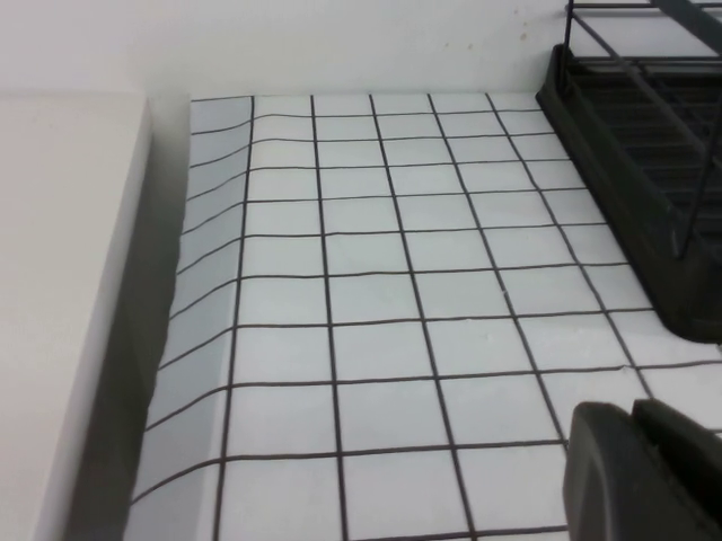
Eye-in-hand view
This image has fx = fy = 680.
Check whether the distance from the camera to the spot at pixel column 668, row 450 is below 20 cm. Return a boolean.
true
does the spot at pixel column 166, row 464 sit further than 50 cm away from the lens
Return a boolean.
false
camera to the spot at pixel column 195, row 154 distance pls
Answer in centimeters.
49.0
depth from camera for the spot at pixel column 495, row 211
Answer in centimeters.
43.2
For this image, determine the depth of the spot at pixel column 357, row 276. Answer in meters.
0.375
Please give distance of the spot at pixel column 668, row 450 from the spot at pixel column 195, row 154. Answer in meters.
0.440
